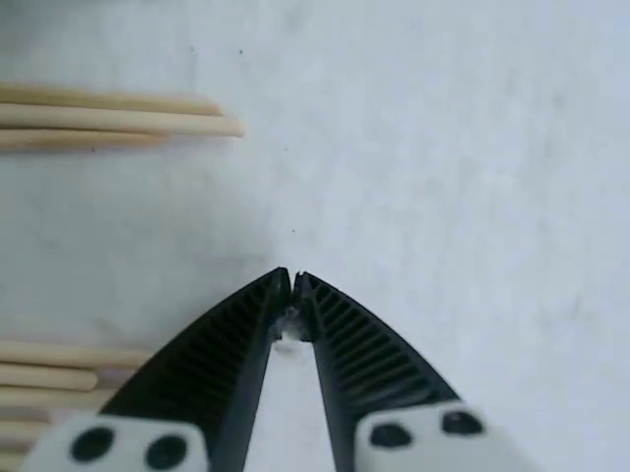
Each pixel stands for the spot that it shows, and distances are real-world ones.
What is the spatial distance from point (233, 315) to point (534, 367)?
13.7 cm

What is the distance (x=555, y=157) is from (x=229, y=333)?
0.161m

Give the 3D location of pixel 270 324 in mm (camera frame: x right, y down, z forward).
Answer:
(-11, 26, 120)

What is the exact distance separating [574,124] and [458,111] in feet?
0.179

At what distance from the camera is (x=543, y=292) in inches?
7.43

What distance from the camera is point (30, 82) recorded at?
0.514ft

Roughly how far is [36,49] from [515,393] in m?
0.225

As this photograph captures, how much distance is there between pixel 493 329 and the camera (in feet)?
0.605

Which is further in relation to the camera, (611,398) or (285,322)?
(611,398)

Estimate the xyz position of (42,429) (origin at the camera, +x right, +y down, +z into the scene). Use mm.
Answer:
(-90, 68, 152)

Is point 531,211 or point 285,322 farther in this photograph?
point 531,211

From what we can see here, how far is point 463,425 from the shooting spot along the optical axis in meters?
0.083

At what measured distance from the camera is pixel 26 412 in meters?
0.152

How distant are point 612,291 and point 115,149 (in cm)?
21.2

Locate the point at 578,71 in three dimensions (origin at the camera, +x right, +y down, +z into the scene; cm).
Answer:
(11.8, -6.9, 19.6)

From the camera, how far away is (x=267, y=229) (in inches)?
6.68

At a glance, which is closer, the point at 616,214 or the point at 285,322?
the point at 285,322

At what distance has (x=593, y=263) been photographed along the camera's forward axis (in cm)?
19.3

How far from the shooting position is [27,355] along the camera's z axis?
0.152 metres

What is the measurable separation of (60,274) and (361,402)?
121mm

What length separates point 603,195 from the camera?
0.196 m
